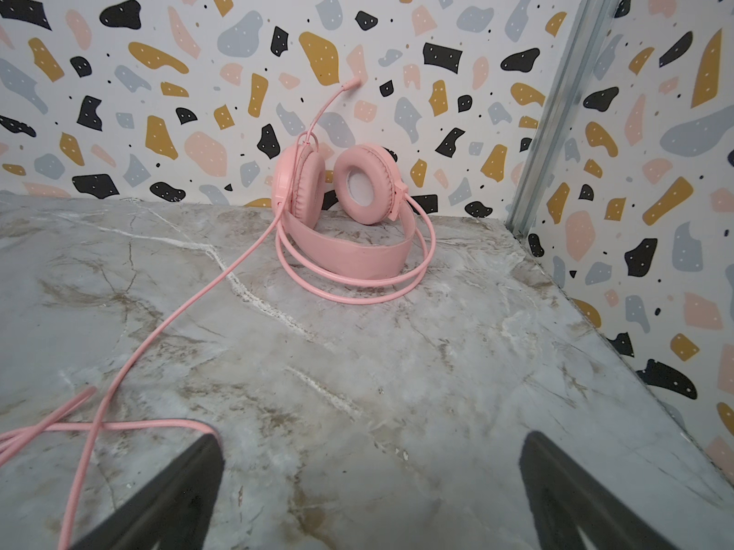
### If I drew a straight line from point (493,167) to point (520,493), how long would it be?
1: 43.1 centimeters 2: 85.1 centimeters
1

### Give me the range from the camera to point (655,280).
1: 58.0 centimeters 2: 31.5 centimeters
2

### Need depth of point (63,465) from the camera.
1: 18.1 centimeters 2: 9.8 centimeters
1

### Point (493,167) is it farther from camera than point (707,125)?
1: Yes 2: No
1

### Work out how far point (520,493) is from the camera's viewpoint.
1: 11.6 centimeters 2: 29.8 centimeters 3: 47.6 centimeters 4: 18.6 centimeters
4

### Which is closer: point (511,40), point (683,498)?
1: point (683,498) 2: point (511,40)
1

